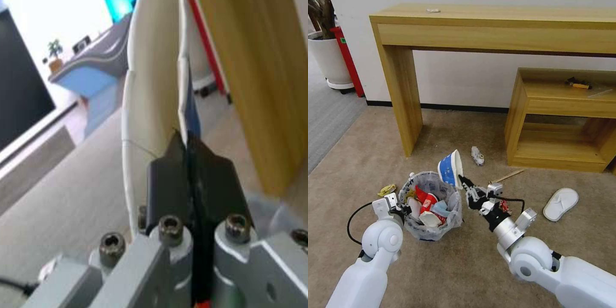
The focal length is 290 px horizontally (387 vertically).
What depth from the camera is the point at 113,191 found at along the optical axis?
160.4 centimetres

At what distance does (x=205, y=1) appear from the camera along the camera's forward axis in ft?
2.219

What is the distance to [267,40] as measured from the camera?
0.790 metres

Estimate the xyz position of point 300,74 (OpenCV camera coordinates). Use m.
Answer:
(0.448, -0.182, 0.887)

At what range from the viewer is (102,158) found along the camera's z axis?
2.260m

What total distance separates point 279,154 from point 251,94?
15.9 cm

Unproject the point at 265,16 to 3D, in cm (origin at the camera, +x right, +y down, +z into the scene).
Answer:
(30.2, -28.0, 78.9)

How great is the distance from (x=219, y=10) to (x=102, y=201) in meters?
1.112

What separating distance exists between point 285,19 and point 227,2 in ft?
0.861

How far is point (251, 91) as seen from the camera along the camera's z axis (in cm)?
73.5

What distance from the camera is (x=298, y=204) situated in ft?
2.405

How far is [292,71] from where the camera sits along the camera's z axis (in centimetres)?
86.3

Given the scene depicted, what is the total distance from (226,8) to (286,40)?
265 millimetres

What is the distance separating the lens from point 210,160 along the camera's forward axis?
0.125 m

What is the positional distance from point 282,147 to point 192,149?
75.4 centimetres

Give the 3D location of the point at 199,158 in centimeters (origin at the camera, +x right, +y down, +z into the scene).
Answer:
(1.9, 0.1, 12.5)

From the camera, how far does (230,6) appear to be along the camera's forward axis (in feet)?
2.301
